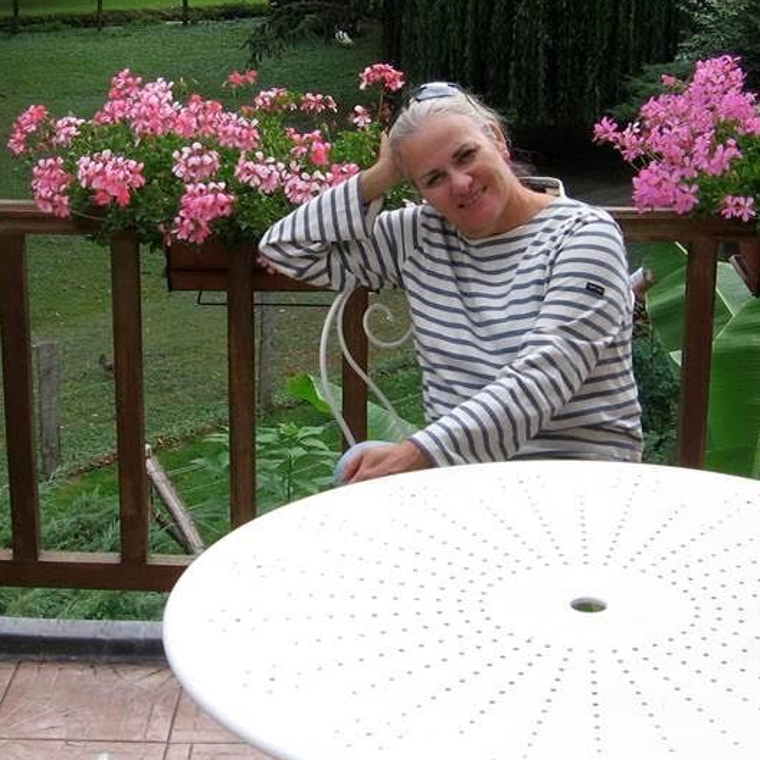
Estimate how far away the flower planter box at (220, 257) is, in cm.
252.5
